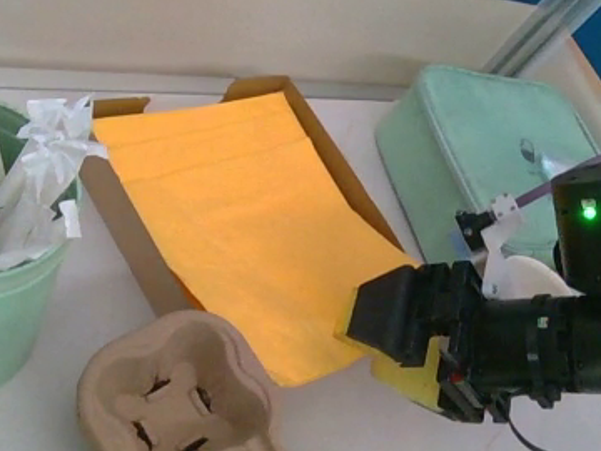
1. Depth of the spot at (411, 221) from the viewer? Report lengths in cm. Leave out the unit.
67.2
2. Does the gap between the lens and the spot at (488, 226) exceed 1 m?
Nope.
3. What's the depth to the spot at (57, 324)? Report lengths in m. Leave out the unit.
0.451
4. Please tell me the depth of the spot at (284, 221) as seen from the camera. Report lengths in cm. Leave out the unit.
55.1
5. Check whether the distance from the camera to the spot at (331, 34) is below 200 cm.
Yep.
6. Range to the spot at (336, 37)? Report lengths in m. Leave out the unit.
0.719
